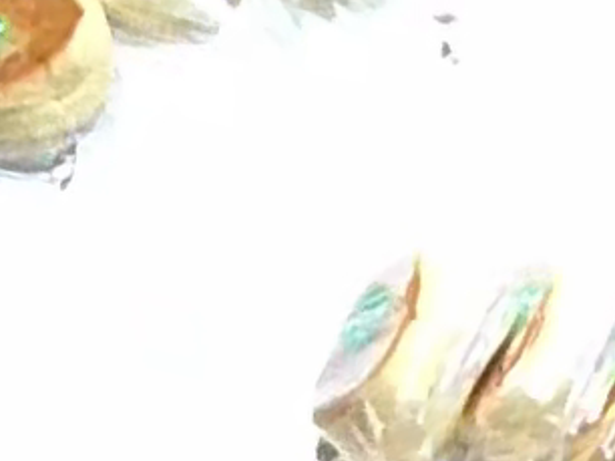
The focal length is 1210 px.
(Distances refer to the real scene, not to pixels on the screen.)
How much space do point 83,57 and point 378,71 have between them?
15.0 cm

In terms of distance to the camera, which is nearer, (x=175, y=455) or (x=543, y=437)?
(x=543, y=437)

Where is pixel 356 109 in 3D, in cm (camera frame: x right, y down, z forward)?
(2.5, -6.1, 61.0)

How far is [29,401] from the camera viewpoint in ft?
1.706

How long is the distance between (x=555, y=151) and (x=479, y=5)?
9.9 cm

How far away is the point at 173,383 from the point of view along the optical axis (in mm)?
533

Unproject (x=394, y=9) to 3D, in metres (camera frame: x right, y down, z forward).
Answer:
(0.046, -0.116, 0.633)

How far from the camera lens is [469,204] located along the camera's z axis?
0.572 m

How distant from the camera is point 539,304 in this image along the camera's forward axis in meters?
0.442

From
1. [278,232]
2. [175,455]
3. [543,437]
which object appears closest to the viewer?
[543,437]

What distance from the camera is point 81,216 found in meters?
0.578

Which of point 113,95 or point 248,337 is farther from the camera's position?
point 113,95

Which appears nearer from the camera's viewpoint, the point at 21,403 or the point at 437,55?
the point at 21,403

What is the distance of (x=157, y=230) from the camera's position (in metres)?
0.574

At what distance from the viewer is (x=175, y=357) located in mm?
541

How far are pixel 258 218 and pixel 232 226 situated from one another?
1.3 centimetres

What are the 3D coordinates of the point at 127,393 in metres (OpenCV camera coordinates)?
(-0.079, 0.072, 0.529)

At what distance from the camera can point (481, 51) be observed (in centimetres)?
62.0

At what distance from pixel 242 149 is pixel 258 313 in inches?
3.60

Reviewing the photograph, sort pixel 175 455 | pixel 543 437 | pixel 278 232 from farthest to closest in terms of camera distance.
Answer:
1. pixel 278 232
2. pixel 175 455
3. pixel 543 437

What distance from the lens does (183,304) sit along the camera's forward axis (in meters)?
0.554

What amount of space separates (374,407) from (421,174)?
0.185 meters

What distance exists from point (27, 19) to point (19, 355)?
0.552ft
